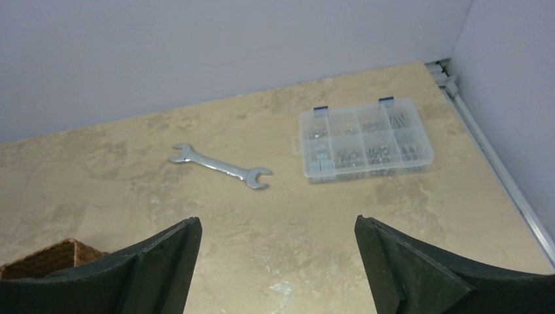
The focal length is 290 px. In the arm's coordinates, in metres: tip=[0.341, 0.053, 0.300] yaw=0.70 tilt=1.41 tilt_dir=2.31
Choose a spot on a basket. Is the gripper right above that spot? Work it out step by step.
Basket: pixel (70, 253)
Where the gripper would land: below the picture
Gap right in the picture ≈ -0.363 m
Gap up in the picture ≈ 0.094 m
Picture right, in the arm's axes = (cos(yaw), sin(yaw)) = (cos(0.70), sin(0.70)) = (0.765, 0.644)
Picture up, in the arm's axes = (-sin(yaw), cos(yaw)) = (-0.644, 0.765)
Move = gap right × picture right + gap up × picture up = -0.363 × (0.765, 0.644) + 0.094 × (-0.644, 0.765) = (-0.338, -0.162) m
Goal = tip + move = (0.341, 0.053) + (-0.338, -0.162) = (0.003, -0.109) m
Length of the move = √((-0.338)² + (-0.162)²) = 0.375 m
Lined up (within 0.02 m)? 0.375 ≥ 0.02, so no
